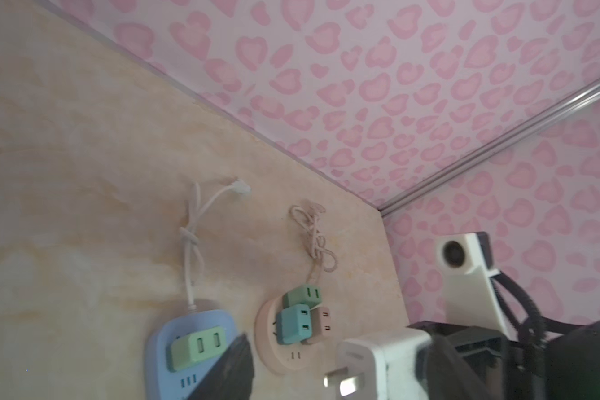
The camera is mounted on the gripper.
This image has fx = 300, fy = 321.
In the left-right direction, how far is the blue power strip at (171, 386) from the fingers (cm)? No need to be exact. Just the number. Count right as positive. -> -16
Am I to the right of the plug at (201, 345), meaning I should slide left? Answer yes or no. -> Yes
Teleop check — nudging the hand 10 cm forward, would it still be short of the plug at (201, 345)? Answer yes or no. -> Yes
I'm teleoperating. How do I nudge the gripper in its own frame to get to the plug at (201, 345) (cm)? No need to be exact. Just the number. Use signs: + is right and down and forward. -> (-13, 18, 14)
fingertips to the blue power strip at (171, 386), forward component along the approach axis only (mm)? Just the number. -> 123
